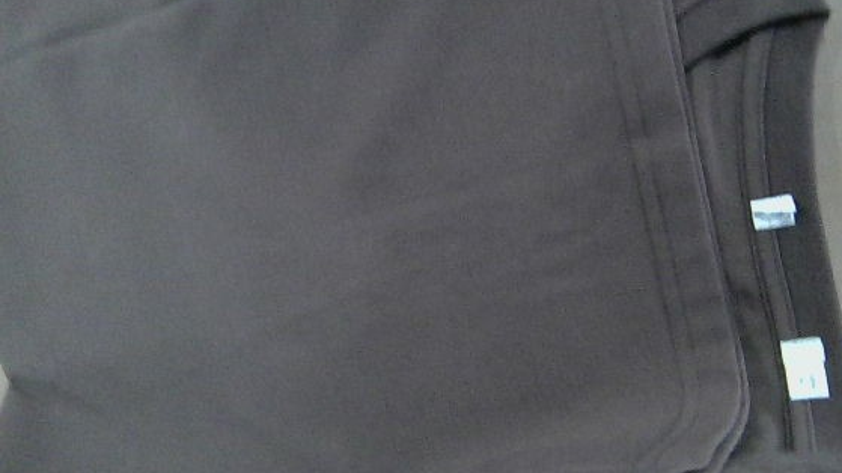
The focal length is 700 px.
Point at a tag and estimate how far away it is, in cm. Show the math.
Position in the image: (774, 211)
Edge pixels: (752, 216), (796, 208)
Apparent span = √((796 - 752)² + (216 - 208)²) = 45 px
Actual span ≈ 1.4 cm
Distance from the camera = focal length × actual span / apparent span = 700 × 1.4 / 45 = 21.8 cm
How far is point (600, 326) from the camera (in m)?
0.26
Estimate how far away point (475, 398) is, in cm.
26.7
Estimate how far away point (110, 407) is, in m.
0.32
